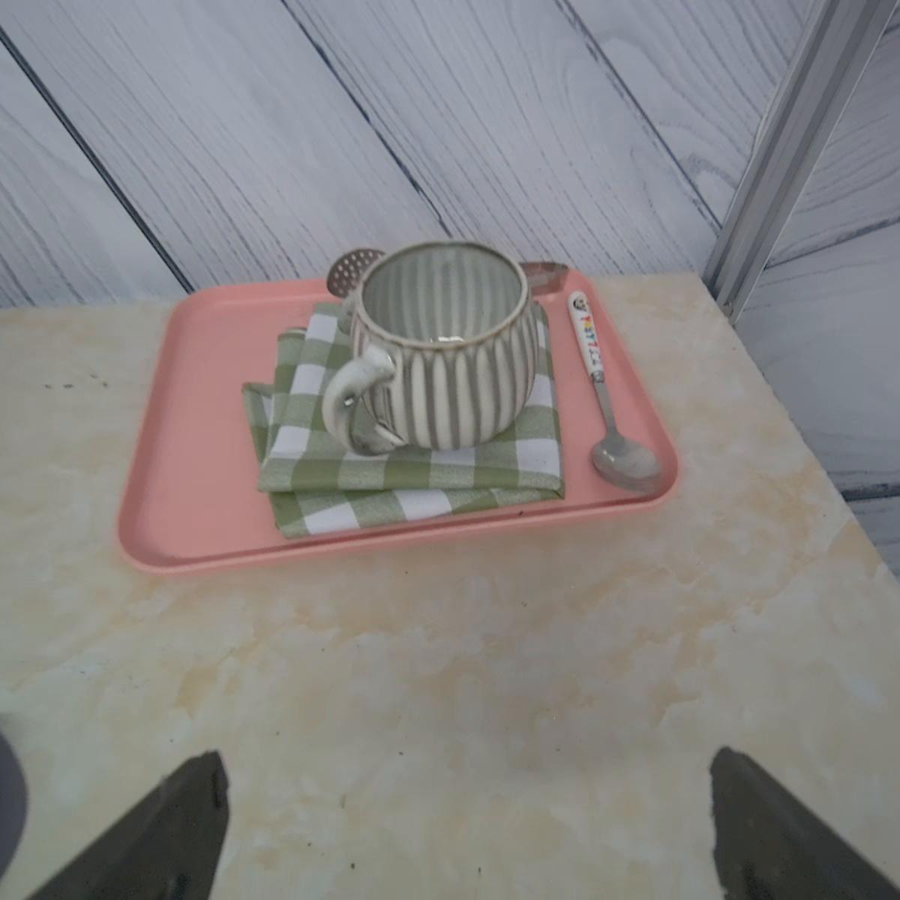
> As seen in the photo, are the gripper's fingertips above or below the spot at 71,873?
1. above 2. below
1
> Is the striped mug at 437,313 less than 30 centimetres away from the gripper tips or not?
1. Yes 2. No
1
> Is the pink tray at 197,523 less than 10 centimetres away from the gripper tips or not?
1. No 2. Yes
1
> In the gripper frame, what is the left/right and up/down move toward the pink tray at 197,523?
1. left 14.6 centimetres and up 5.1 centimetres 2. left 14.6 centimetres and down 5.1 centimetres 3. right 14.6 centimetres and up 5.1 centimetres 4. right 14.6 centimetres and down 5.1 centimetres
2
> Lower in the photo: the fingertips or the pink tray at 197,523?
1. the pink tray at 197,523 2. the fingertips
2
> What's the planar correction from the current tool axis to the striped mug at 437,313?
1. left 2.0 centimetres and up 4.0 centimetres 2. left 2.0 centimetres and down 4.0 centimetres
1
